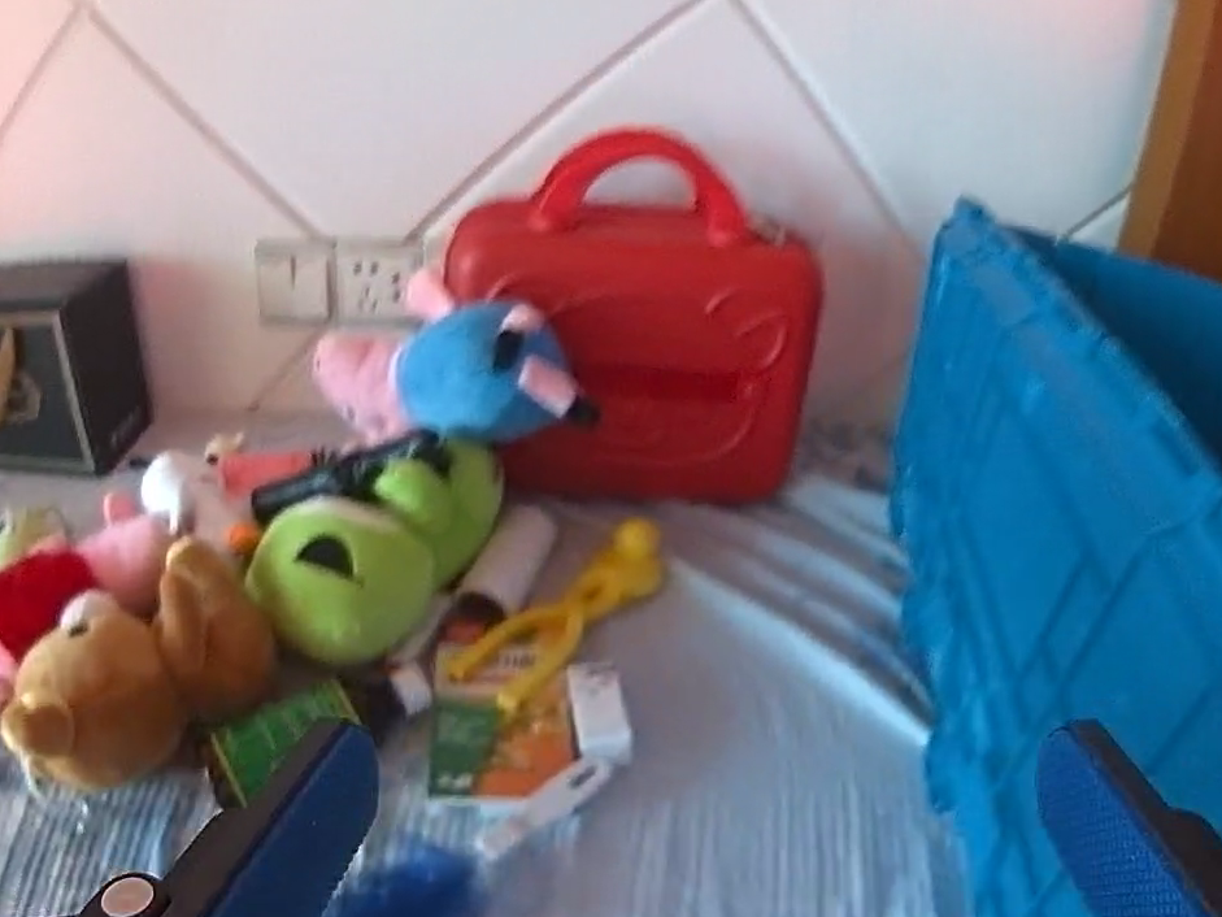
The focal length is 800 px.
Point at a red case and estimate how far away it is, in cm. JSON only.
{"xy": [685, 314], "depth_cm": 56.7}
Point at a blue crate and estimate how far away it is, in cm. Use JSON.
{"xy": [1168, 496], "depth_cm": 21.8}
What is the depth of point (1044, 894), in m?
0.235
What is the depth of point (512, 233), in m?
0.541
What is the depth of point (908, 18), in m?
0.613
